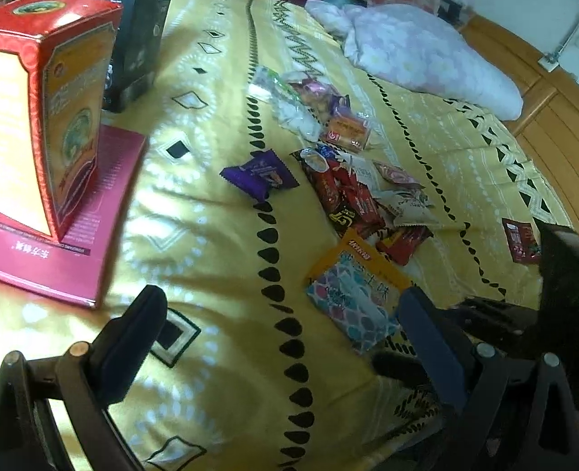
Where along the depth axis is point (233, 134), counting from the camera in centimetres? The camera is separated from point (233, 134) by 30.8 cm.
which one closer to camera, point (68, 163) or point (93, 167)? In the comparison between point (68, 163) and point (93, 167), the closer to the camera is point (68, 163).
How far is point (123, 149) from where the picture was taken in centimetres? The camera depth at point (123, 149) is 21.7 cm.
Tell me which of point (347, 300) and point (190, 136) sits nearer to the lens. Of the two, point (347, 300) and point (190, 136), the one nearest the camera is point (347, 300).
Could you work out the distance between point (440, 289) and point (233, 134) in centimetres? In the real scene, point (440, 289) and point (233, 134) are separated by 30.7 cm, point to point.
